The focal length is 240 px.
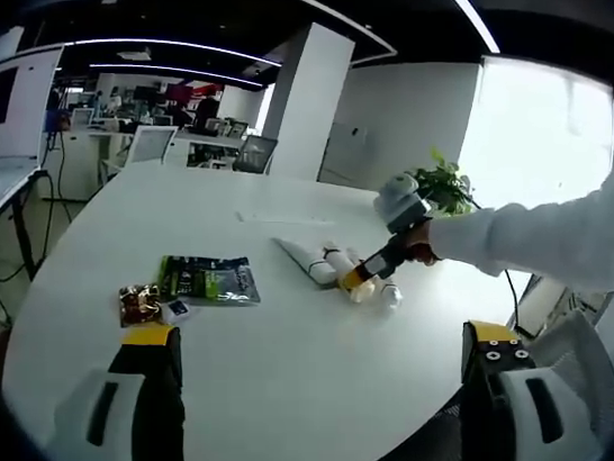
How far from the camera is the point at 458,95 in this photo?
2.116 metres

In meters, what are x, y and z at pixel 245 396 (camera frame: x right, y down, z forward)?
(-0.066, 0.171, 0.195)

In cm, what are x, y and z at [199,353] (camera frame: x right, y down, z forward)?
(-12.5, 14.2, 22.7)

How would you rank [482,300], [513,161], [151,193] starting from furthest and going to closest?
1. [513,161]
2. [151,193]
3. [482,300]

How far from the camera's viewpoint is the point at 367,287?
1.272ft

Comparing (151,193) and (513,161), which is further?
(513,161)

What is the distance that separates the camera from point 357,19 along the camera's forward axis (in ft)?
6.990

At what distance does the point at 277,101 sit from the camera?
9.648 ft

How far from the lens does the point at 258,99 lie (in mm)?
5049

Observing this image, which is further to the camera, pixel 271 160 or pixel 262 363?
pixel 271 160

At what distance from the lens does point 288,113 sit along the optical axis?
278.1cm

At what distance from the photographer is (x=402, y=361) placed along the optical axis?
277mm

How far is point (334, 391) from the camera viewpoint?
0.222 metres

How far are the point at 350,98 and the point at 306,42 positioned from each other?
169.1 cm

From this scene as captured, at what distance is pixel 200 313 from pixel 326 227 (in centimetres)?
47.7

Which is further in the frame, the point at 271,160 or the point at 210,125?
the point at 210,125

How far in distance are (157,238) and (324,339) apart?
14.36 inches

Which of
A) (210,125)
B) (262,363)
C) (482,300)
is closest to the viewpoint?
(262,363)

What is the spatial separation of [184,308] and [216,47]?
5668 mm

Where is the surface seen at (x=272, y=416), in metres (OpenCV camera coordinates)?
(-0.037, 0.184, 0.179)

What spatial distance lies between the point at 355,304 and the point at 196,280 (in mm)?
265

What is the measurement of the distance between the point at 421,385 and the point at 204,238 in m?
0.465

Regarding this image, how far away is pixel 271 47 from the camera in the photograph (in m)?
3.842
